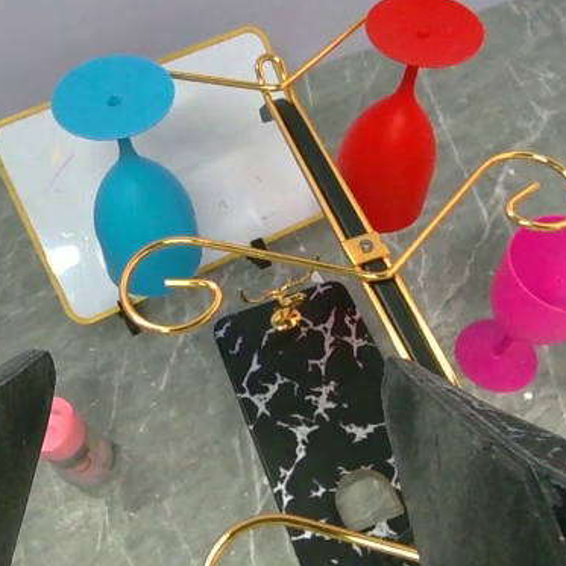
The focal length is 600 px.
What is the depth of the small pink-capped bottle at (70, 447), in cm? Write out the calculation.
Physical span: about 3.8 cm
Endpoints: (53, 466), (89, 429)
Span in pixels = sqrt((89 - 53)^2 + (466 - 429)^2) = 52 px
Distance = focal length * physical span / span in pixels = 600 * 3.8 / 52 = 43.8 cm
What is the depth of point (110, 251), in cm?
44.7
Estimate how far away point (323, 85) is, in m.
0.753
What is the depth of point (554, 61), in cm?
74.5
